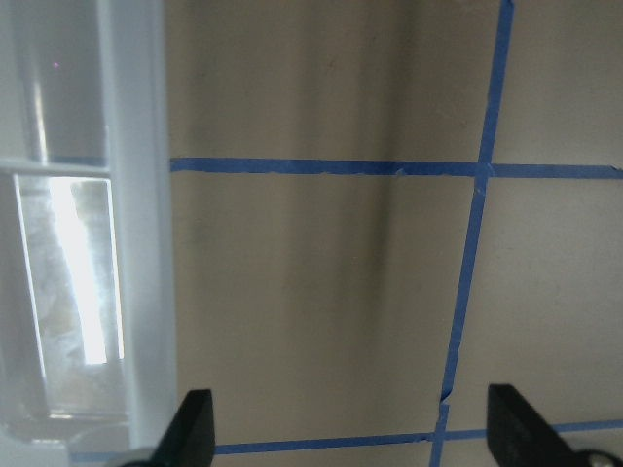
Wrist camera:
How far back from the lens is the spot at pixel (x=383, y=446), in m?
around 0.403 metres
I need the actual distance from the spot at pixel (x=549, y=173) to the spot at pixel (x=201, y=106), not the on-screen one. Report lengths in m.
around 0.254 metres
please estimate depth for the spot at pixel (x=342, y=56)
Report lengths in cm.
around 29.1 centimetres
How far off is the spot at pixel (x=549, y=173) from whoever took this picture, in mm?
around 335 millimetres
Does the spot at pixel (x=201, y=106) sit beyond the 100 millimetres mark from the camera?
yes
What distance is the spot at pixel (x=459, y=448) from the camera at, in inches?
around 16.3 inches
